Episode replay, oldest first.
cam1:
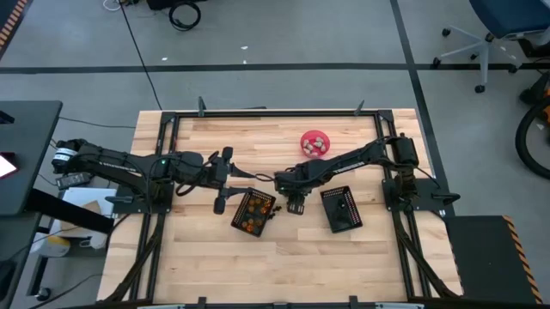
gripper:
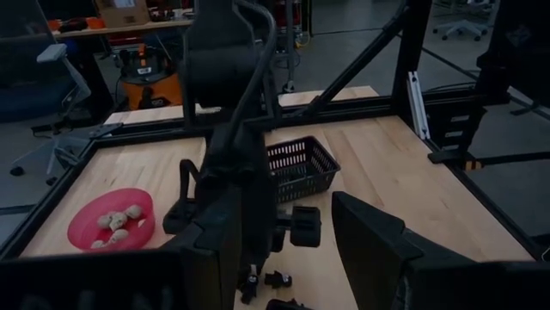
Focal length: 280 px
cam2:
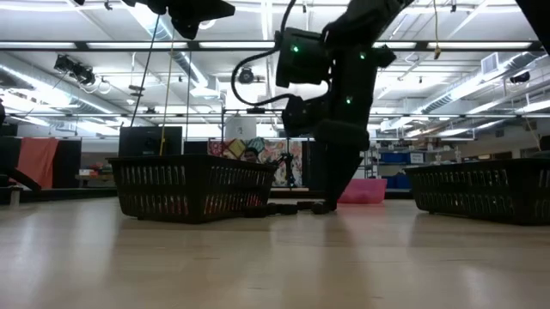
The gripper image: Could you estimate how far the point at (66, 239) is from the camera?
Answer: 0.44 meters
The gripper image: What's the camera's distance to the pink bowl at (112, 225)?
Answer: 0.43 meters
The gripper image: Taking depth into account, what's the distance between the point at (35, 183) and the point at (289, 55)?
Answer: 2.44 meters
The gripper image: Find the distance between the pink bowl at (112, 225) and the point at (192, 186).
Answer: 0.14 meters
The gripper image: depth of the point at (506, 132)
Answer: 2.02 meters
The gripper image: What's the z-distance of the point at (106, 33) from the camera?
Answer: 2.32 meters
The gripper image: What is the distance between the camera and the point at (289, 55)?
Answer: 2.94 meters
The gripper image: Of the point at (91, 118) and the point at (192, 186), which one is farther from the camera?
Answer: the point at (91, 118)
